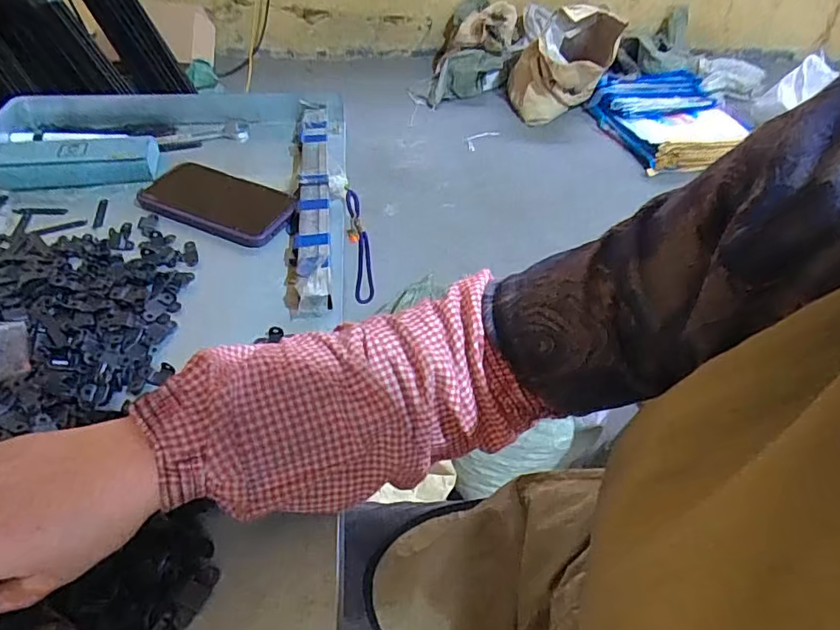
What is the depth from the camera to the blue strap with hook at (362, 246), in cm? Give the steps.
Edges: (354, 192), (366, 304)
True size across the line of sight ≈ 13.4 cm
Size in the image = sqrt((366 - 354)^2 + (304 - 192)^2) = 113 px
Focal length ≈ 530 px
Depth = focal length * true size / size in the image = 530 * 13.4 / 113 = 62.8 cm
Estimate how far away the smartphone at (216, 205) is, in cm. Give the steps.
Edges: (151, 183), (284, 226)
True size across the line of sight ≈ 14.8 cm
Size in the image = sqrt((284 - 151)^2 + (226 - 183)^2) = 140 px
Depth = focal length * true size / size in the image = 530 * 14.8 / 140 = 56.0 cm
